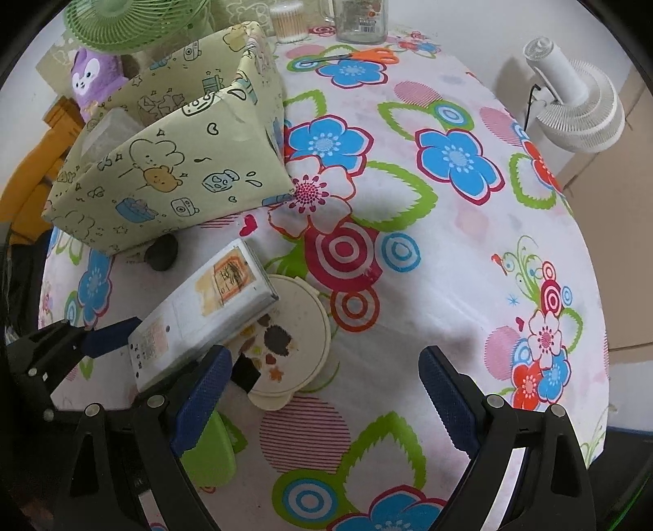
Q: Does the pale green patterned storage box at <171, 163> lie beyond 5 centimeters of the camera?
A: Yep
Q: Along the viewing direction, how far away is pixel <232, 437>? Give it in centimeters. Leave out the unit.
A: 13.5
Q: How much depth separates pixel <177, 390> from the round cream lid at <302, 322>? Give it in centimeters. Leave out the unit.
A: 6.6
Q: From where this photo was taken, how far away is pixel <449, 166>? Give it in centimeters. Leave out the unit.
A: 17.0
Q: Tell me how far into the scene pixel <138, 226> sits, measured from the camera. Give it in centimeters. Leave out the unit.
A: 15.3
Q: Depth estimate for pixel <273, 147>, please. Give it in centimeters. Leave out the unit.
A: 12.9
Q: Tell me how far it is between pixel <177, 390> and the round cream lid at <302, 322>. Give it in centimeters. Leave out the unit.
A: 8.0
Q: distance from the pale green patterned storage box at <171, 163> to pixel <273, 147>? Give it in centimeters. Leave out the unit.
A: 5.9
